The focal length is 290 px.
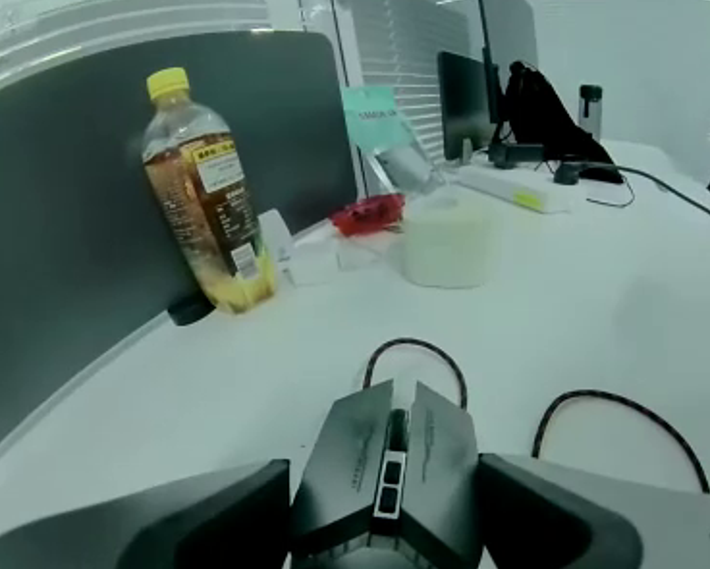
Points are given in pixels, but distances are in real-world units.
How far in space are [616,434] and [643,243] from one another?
266 millimetres

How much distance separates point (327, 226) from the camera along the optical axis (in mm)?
396

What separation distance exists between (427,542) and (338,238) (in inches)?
12.87

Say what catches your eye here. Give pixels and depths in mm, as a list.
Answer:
- dark angular computer mouse [381,546]: 72 mm
- white desk [602,315]: 165 mm

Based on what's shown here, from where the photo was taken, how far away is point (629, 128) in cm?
92.1

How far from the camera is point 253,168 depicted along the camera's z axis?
1.000 ft

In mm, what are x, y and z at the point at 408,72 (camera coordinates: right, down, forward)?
(95, -428, 519)

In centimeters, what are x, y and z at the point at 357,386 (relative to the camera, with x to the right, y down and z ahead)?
(0.1, 6.0, 16.3)

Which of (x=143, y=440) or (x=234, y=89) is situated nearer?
(x=143, y=440)

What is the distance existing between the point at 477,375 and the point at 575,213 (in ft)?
1.043

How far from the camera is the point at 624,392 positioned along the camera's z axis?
11.3 centimetres

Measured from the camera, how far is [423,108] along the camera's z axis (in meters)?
0.572

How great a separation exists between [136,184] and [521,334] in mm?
328

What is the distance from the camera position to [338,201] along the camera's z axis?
1.335 ft

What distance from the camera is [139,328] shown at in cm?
25.1

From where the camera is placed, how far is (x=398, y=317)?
211mm

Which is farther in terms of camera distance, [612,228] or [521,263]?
[612,228]

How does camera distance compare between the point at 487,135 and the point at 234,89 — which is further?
the point at 487,135
